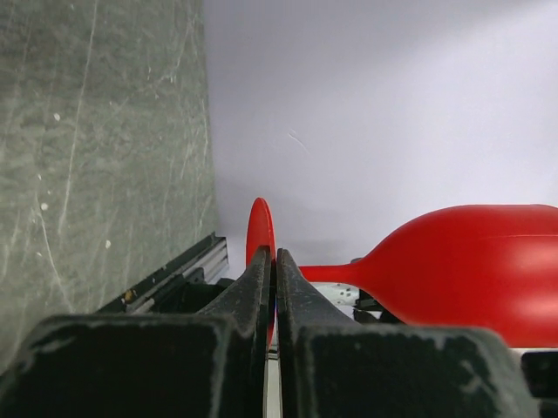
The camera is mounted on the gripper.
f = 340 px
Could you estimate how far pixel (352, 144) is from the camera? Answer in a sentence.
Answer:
Relative to the camera, pixel (352, 144) sits at a depth of 818mm.
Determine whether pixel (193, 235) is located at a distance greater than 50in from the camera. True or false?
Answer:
False
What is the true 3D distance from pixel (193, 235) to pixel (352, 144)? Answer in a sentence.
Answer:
The vector from pixel (193, 235) to pixel (352, 144) has a length of 427mm.
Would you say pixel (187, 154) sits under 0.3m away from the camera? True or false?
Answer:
False
